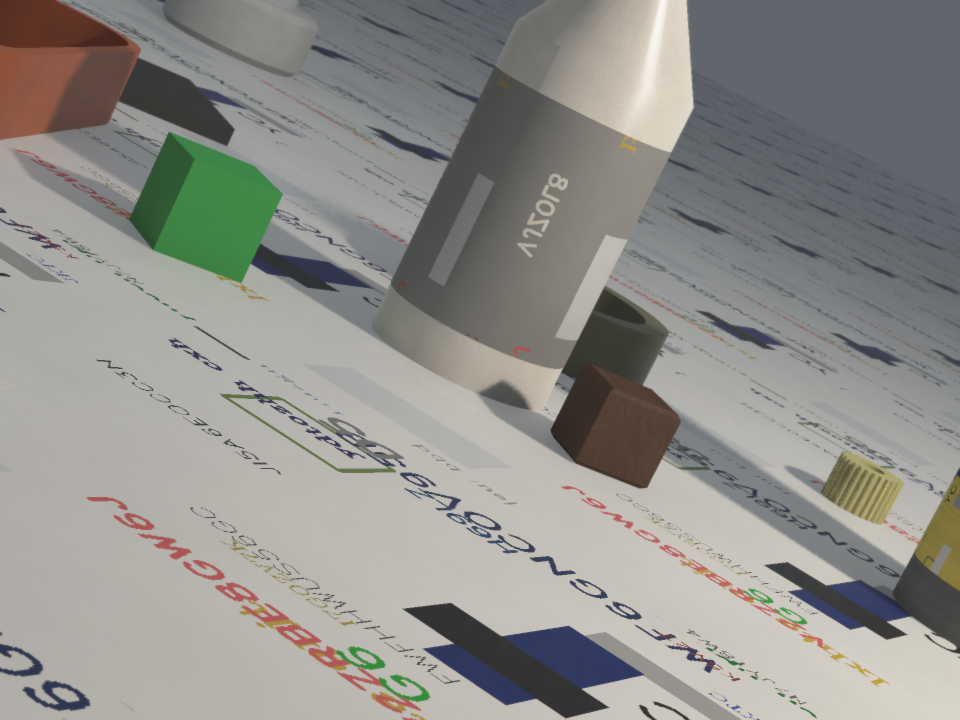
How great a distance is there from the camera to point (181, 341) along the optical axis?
59.0 cm

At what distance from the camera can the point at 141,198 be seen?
702mm

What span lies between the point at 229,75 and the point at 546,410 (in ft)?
1.62

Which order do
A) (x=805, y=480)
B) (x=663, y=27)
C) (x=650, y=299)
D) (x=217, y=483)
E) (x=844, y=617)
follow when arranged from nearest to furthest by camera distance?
(x=217, y=483) → (x=844, y=617) → (x=663, y=27) → (x=805, y=480) → (x=650, y=299)

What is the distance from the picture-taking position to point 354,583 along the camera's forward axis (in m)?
0.47

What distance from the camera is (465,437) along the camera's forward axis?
2.093ft

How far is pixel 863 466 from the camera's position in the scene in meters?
0.81

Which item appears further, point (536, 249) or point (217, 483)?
point (536, 249)

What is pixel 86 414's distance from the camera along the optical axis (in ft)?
1.61

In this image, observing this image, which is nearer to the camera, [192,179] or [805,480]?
[192,179]

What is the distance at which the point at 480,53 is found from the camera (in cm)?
230.9

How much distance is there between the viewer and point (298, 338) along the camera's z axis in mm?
658

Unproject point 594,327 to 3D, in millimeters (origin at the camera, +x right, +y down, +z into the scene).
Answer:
(41, -12, 802)

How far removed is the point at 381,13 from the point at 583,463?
1557 millimetres

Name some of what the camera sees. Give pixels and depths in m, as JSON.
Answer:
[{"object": "cube", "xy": [205, 207], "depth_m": 0.681}, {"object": "gear", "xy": [862, 488], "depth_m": 0.807}]

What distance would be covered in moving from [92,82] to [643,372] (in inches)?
8.87

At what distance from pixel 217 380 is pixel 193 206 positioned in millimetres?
123

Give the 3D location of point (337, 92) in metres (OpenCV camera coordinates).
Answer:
(-0.084, -0.158, 1.333)
